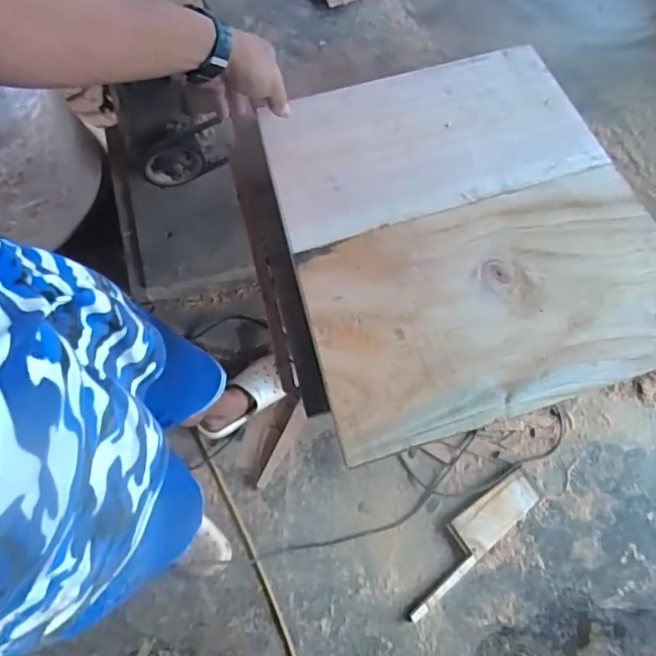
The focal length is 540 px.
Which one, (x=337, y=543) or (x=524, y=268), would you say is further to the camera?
(x=337, y=543)

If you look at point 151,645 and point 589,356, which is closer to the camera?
point 589,356

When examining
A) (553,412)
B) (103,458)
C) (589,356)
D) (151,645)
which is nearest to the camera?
(103,458)

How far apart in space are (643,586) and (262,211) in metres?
1.301

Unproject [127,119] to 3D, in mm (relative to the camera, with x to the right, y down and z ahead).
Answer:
(-466, -486, 1209)

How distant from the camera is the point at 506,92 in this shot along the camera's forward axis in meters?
0.690

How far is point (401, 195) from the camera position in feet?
2.094

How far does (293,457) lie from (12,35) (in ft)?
3.783

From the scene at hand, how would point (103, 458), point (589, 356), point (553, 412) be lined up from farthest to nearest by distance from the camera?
point (553, 412), point (589, 356), point (103, 458)

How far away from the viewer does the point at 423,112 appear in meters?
0.672

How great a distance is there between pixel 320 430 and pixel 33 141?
924 millimetres

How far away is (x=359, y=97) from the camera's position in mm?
675

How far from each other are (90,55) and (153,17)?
0.247 feet

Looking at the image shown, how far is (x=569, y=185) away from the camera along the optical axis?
65.7cm

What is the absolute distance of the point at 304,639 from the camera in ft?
4.089

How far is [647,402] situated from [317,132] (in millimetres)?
1246

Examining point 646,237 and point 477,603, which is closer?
point 646,237

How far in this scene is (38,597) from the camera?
1.402 ft

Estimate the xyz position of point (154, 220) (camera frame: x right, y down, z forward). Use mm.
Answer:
(-434, -271, 1315)

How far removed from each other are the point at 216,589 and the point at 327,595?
25.3cm

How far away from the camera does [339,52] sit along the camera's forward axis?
72.3cm

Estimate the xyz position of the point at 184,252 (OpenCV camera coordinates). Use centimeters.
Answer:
(-35.1, -18.6, 129.5)

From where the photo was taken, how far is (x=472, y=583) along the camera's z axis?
1297mm
